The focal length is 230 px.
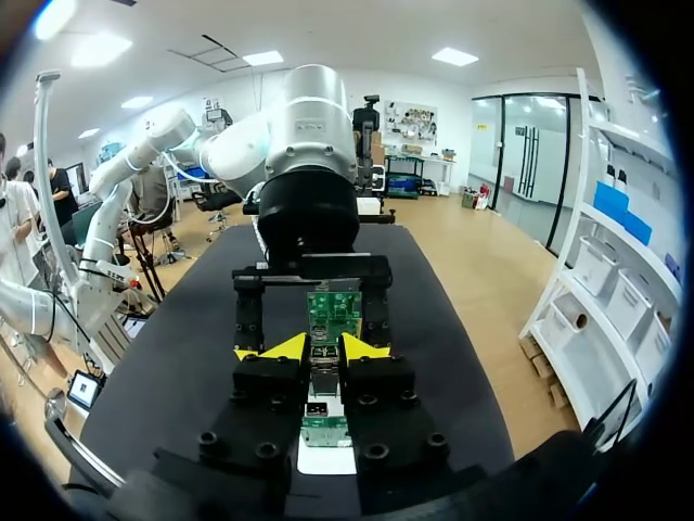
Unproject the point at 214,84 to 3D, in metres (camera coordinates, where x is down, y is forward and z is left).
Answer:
(-3.432, 3.229, 2.410)

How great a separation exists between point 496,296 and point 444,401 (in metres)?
1.71

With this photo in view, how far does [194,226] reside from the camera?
117.91 inches

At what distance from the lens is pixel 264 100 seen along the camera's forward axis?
3.51 metres

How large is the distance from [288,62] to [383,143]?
2.40m

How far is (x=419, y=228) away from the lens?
265.8 cm

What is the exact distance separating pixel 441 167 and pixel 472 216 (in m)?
1.45

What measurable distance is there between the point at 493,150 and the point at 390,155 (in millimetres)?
2070

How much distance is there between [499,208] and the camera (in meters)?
3.38

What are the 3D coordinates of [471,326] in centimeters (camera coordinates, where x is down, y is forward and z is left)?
(49.2, 128.1, -92.9)

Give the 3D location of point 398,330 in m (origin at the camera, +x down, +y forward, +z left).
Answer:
(0.143, 0.394, -0.121)

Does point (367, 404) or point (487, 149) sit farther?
point (487, 149)

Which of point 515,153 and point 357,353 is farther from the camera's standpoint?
point 515,153

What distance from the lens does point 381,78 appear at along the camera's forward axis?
3197 millimetres

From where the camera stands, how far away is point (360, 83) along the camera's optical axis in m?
3.26

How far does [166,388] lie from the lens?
256 mm

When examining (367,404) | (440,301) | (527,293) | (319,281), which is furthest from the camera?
(527,293)

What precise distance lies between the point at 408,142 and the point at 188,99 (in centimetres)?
468.8

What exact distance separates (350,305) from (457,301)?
155.6 centimetres

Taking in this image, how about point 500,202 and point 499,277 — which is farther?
point 500,202

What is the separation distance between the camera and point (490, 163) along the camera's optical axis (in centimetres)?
336.6

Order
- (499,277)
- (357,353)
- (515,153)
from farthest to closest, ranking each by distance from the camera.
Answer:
(515,153) → (499,277) → (357,353)

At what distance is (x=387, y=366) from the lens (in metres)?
0.08
